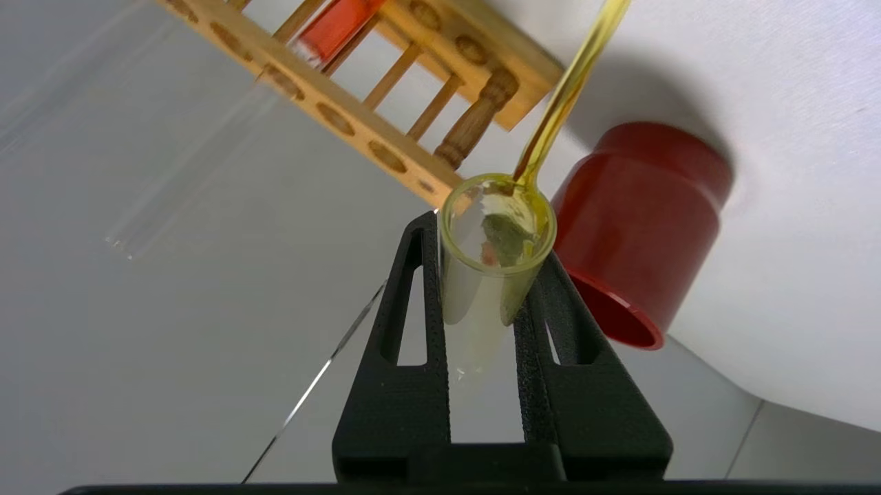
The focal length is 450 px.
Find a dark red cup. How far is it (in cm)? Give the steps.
Location: (641, 196)
Edge pixels: (558, 190), (702, 261)
Size in pixels = √((702 - 558)² + (261 - 190)²) = 161 px
True size ≈ 7.3 cm
Depth = focal length × true size / size in pixels = 450 × 7.3 / 161 = 20.4 cm
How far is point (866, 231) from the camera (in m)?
0.197
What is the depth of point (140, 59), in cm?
38.7
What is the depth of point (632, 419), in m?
0.070
